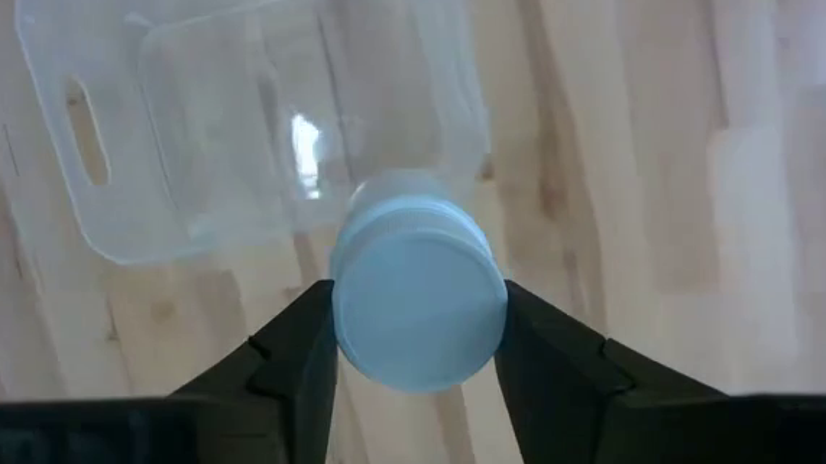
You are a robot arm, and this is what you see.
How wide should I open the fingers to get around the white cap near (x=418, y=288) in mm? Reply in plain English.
33mm
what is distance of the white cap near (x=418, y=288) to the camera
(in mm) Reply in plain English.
Roughly 93mm.
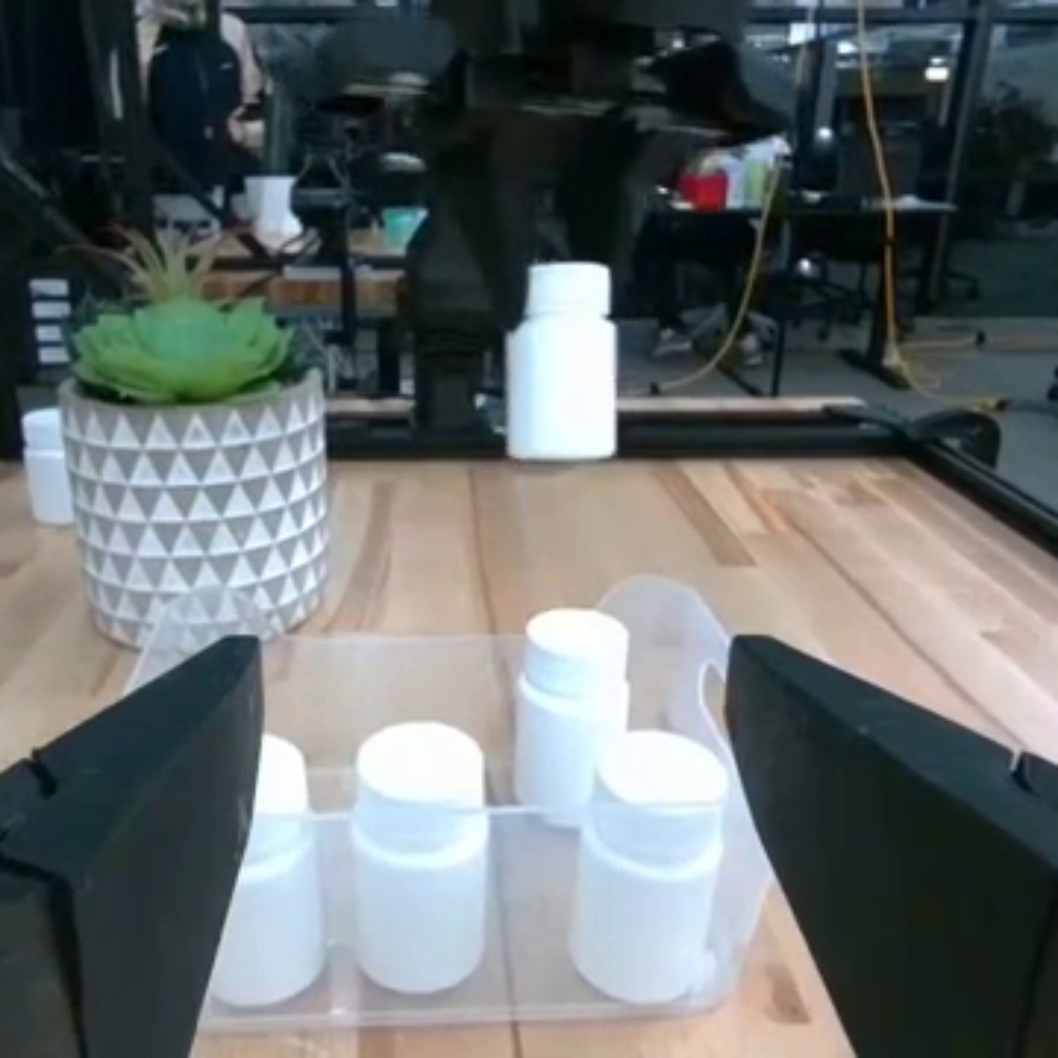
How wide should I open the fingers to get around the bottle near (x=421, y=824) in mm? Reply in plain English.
35mm
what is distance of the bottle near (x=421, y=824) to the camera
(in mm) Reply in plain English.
Roughly 248mm.
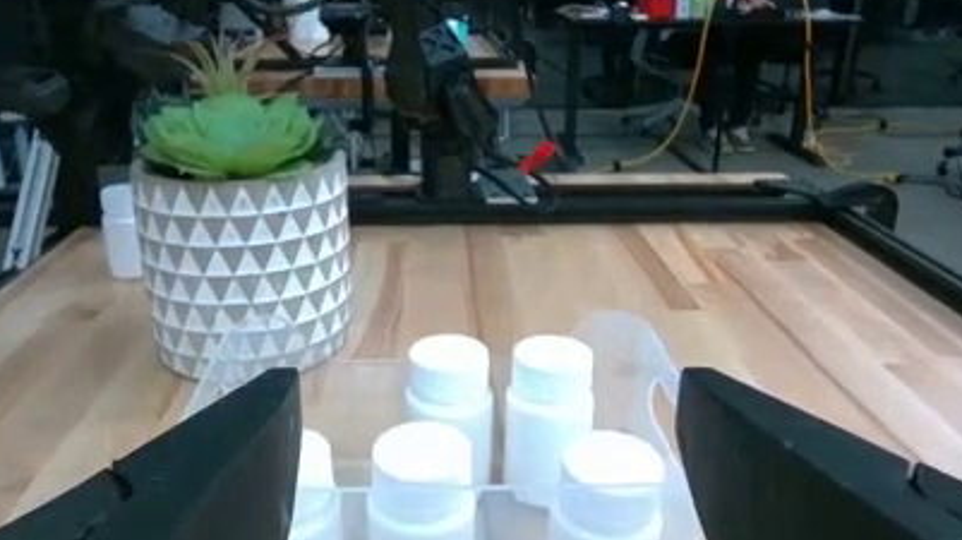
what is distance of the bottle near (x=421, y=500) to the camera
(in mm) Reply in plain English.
Roughly 251mm.
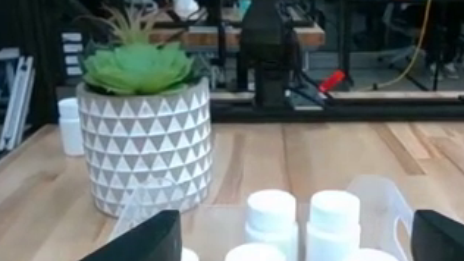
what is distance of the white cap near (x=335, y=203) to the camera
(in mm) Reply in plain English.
Roughly 334mm.
